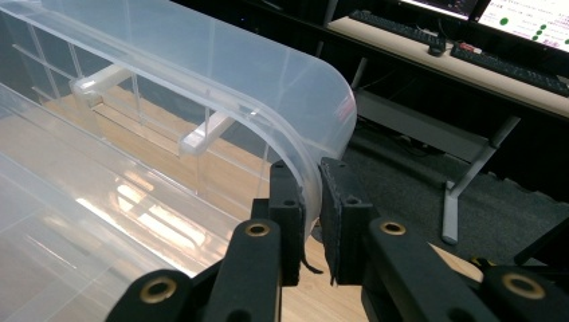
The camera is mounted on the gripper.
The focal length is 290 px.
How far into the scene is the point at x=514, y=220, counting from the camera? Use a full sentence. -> Measured from the camera, the point at x=514, y=220 is 166 centimetres away.
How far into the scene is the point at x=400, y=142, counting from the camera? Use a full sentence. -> Measured from the camera, the point at x=400, y=142 is 205 centimetres away.
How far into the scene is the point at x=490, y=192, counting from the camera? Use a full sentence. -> Measured from the camera, the point at x=490, y=192 is 183 centimetres away.
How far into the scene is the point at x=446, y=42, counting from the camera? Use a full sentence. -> Measured from the camera, the point at x=446, y=42 is 131 centimetres away.
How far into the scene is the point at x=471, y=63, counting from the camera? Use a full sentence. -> Measured from the camera, the point at x=471, y=63 is 115 centimetres away.
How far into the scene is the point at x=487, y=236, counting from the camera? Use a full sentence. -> Measured from the camera, the point at x=487, y=236 is 151 centimetres away.
